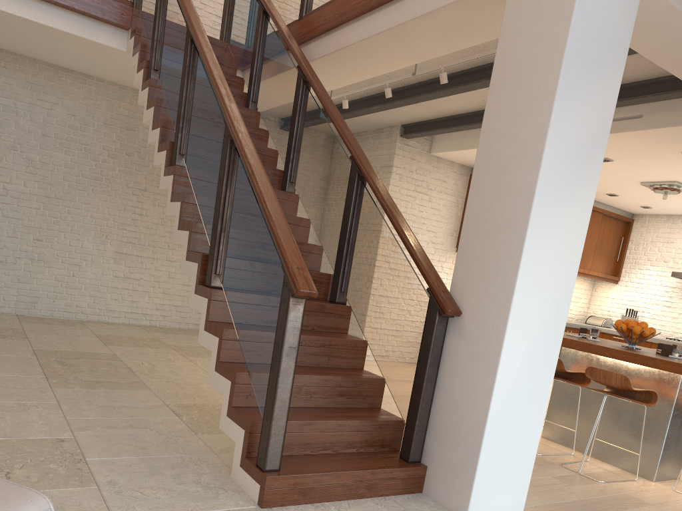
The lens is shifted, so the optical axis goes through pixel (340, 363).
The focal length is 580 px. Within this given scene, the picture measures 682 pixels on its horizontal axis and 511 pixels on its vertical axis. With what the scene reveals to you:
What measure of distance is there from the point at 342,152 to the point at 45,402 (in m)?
2.60

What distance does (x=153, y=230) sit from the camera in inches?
294

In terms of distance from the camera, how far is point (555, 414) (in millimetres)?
5004

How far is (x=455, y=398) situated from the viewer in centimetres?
309

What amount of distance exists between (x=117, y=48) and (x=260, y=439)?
473cm

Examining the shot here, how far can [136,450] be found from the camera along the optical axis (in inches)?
126

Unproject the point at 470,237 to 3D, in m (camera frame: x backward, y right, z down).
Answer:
(-3.06, 0.68, -0.67)

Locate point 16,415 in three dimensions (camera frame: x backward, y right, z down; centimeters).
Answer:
(-343, -192, 31)

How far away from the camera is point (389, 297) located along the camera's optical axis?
3.52 metres

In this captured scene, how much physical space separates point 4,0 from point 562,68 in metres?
4.94

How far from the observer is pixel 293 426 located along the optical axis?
3011 mm

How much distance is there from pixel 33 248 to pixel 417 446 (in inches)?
223

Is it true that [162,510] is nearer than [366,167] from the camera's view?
Yes

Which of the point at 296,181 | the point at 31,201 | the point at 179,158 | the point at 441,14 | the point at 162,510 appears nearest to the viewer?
the point at 162,510

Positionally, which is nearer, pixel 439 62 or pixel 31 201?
pixel 439 62

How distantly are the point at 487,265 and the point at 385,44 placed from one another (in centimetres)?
242

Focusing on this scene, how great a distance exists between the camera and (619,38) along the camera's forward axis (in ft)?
9.17

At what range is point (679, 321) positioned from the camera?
8.85 m

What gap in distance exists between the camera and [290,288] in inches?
103

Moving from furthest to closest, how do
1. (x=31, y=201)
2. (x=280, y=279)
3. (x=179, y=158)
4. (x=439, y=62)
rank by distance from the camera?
(x=31, y=201) → (x=439, y=62) → (x=179, y=158) → (x=280, y=279)

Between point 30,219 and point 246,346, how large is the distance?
5033 mm

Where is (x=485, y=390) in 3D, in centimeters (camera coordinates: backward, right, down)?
(-292, 73, 13)
